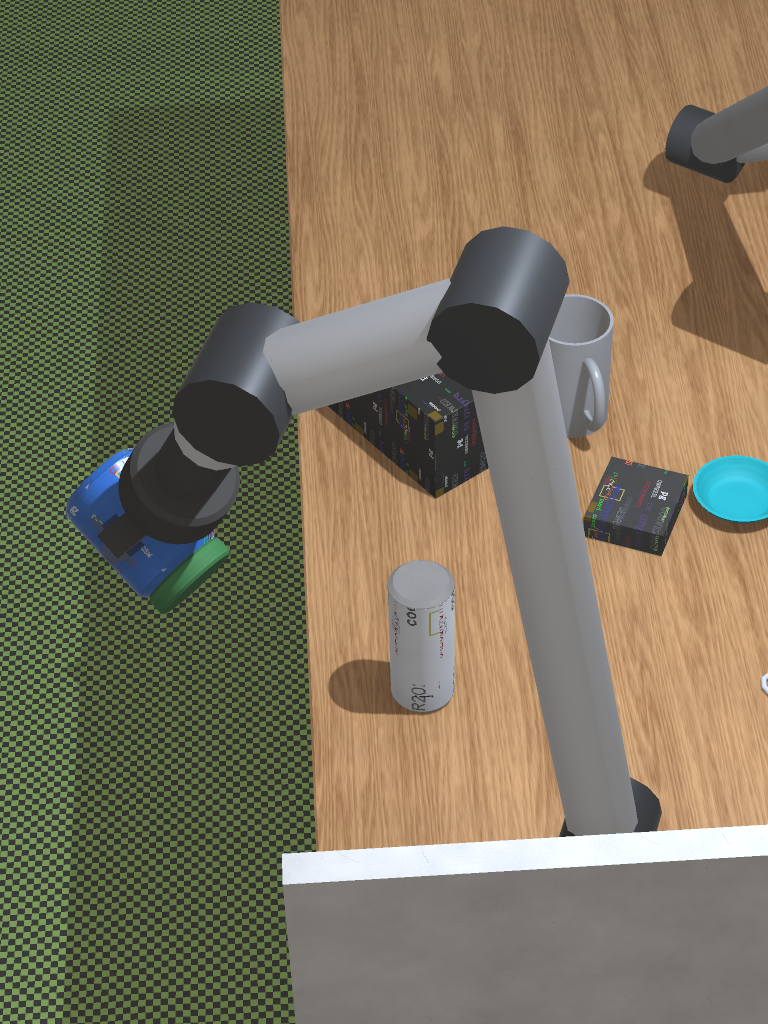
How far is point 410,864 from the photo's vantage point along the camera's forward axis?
47.14 inches

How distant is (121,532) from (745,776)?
61.2cm

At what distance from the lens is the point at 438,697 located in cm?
185.5

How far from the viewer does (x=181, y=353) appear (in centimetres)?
330.8

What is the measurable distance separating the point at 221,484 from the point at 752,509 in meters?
0.713

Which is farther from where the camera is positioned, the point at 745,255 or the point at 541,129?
the point at 541,129

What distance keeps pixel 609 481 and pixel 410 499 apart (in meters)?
0.180

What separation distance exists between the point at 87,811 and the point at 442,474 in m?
0.891

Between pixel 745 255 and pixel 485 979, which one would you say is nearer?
pixel 485 979

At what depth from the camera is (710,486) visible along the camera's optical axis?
2039 mm

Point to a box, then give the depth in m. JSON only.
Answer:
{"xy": [636, 506], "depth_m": 1.995}

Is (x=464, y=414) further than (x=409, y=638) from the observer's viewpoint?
Yes

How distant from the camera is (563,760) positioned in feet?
5.047

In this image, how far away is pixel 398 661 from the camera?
1.831 m

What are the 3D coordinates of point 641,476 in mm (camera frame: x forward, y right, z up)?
(2021, 230, 32)

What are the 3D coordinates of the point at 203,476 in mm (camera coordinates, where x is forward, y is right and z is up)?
(1405, -112, 22)

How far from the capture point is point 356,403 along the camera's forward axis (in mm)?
2085

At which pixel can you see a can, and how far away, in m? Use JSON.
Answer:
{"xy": [422, 635], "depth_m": 1.796}

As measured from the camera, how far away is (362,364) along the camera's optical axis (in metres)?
1.300
